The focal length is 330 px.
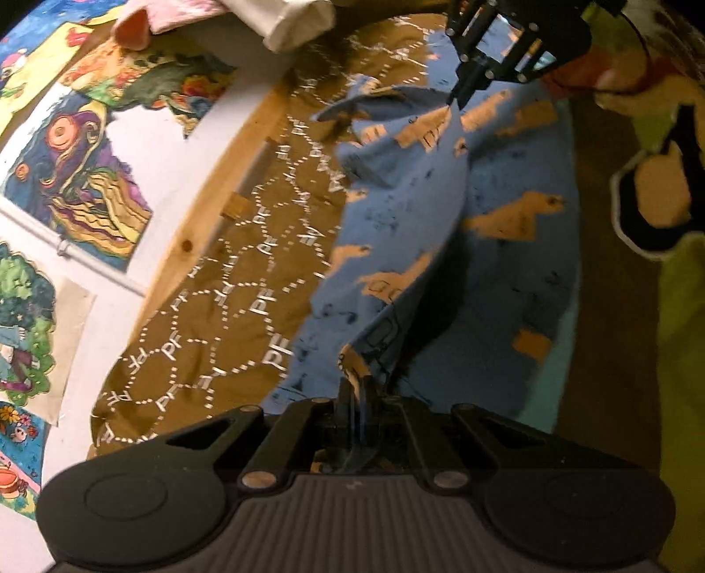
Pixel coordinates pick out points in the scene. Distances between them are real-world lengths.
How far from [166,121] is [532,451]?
0.749m

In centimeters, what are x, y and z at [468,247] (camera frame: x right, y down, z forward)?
(8.8, -4.7, 24.6)

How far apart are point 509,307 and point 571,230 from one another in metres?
0.076

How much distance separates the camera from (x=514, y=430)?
0.077 m

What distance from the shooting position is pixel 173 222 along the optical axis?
541 mm

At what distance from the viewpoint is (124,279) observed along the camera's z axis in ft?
1.584

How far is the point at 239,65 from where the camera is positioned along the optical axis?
23.65 inches

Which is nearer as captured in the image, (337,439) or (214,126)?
(337,439)

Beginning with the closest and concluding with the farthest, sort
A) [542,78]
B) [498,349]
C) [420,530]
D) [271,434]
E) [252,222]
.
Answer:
[420,530], [271,434], [498,349], [542,78], [252,222]

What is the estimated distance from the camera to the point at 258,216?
0.509 m

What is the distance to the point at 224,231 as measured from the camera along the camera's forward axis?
1.777ft

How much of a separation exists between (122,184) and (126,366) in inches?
13.97

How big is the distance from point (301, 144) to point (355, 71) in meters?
0.173

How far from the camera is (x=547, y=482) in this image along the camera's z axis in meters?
0.052

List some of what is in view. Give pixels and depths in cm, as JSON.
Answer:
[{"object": "brown bedspread", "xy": [246, 273], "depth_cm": 42.8}]

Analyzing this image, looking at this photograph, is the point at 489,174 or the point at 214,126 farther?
the point at 214,126

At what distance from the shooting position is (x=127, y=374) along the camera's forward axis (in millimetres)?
348

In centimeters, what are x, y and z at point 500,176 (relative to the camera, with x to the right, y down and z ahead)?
(13.0, -11.7, 26.0)
